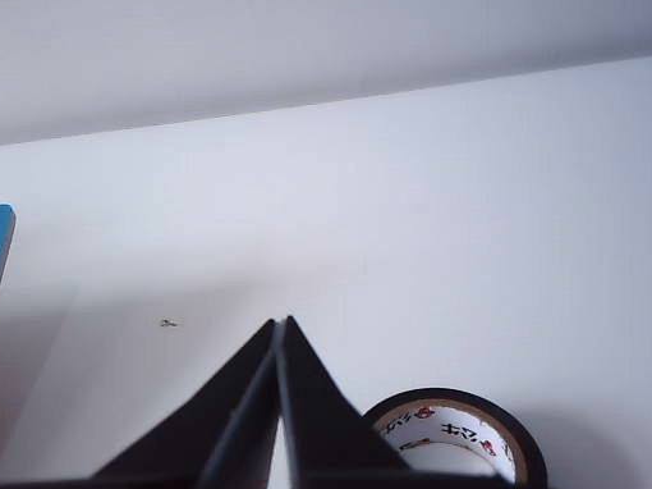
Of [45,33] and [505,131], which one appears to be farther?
[45,33]

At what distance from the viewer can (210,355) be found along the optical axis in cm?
27.0

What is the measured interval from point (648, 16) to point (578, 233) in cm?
34.5

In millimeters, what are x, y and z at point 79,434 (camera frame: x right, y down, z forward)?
(-101, 78, 239)

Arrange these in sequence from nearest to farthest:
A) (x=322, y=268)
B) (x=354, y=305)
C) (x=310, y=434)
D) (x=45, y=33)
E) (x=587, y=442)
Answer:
(x=310, y=434) → (x=587, y=442) → (x=354, y=305) → (x=322, y=268) → (x=45, y=33)

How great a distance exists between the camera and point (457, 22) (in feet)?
1.727

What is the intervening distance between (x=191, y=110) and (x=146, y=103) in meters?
0.041

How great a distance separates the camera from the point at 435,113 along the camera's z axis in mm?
481

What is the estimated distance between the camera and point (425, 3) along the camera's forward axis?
51.4 centimetres

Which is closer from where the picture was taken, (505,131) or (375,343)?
(375,343)

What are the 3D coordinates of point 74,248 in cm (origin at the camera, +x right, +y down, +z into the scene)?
(-15.6, 0.3, 35.9)

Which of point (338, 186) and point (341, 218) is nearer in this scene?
point (341, 218)

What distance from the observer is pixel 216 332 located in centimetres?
28.2

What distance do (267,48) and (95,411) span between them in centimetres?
37.0

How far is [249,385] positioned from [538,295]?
0.737 ft

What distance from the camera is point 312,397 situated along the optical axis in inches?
3.23

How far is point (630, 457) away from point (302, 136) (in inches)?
13.02

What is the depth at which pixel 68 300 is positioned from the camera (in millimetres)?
316

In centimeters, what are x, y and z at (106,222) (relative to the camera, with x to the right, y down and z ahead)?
(-14.5, -1.5, 38.2)

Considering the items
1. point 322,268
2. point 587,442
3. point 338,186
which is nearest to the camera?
point 587,442

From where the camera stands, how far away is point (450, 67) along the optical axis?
549 mm

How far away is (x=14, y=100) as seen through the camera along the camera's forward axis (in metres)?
0.518

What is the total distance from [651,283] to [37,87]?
499mm
